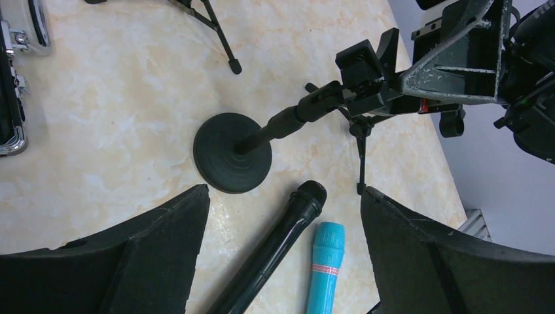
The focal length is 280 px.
Does reaching the blue microphone at (328,248) mean moving the hand left or right?
For the blue microphone at (328,248), it's right.
How much reach is still needed along the approach axis to get level with the blue microphone at (328,248)?
7.4 cm in the pointing direction.
is the black microphone at (307,199) left of the jaws
(yes/no)
No.
How far to go forward till I'm level with the black microphone at (307,199)?
Estimated 12.4 cm.
